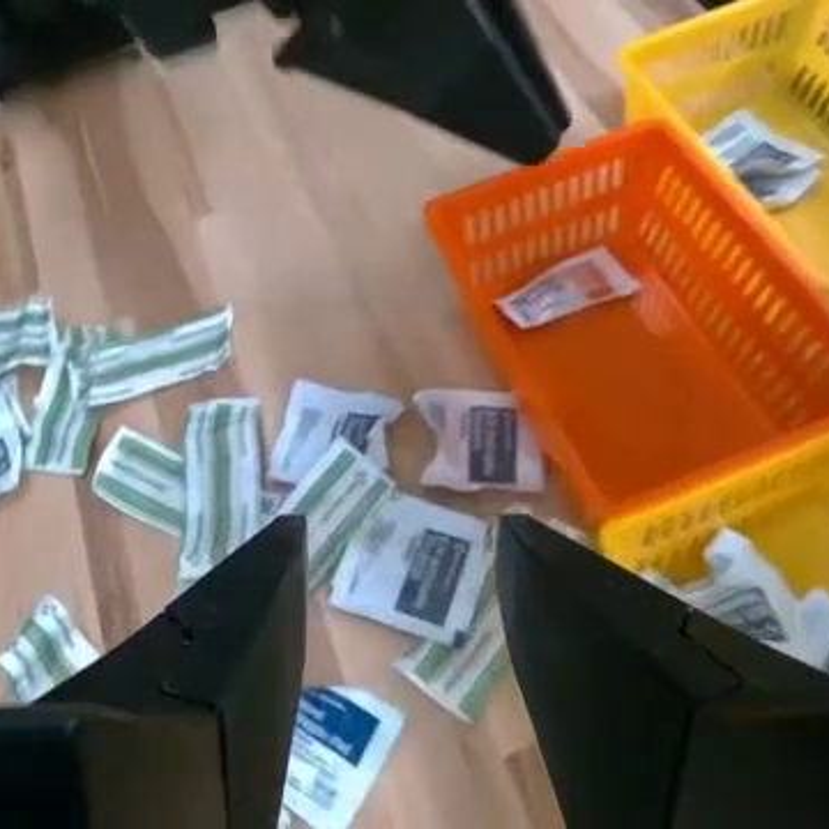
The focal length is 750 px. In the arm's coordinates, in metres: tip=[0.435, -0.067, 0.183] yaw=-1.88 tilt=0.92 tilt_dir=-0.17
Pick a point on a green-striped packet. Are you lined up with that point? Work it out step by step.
Green-striped packet: pixel (54, 652)
Spot straight below the gripper: (467, 735)
Gap right in the image ≈ -0.162 m
Gap up in the image ≈ 0.034 m
Image right, in the arm's axes = (cos(yaw), sin(yaw)) = (cos(-1.88), sin(-1.88)) = (-0.304, -0.953)
Image up, in the arm's axes = (-sin(yaw), cos(yaw)) = (0.953, -0.304)
Move = gap right · image right + gap up · image up = -0.162 · (-0.304, -0.953) + 0.034 · (0.953, -0.304) = (0.082, 0.144) m
Goal = tip + move = (0.435, -0.067) + (0.082, 0.144) = (0.517, 0.077) m
Distance to move = √(0.082² + 0.144²) = 0.166 m
Lined up (within 0.02 m)? 0.166 ≥ 0.02, so no
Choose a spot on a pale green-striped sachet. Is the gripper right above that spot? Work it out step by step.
Pale green-striped sachet: pixel (222, 434)
Spot straight below the gripper: (467, 735)
Gap right in the image ≈ -0.099 m
Gap up in the image ≈ 0.128 m
Image right, in the arm's axes = (cos(yaw), sin(yaw)) = (cos(-1.88), sin(-1.88)) = (-0.304, -0.953)
Image up, in the arm's axes = (-sin(yaw), cos(yaw)) = (0.953, -0.304)
Move = gap right · image right + gap up · image up = -0.099 · (-0.304, -0.953) + 0.128 · (0.953, -0.304) = (0.152, 0.055) m
Goal = tip + move = (0.435, -0.067) + (0.152, 0.055) = (0.587, -0.012) m
Distance to move = √(0.152² + 0.055²) = 0.162 m
Lined up (within 0.02 m)? 0.162 ≥ 0.02, so no
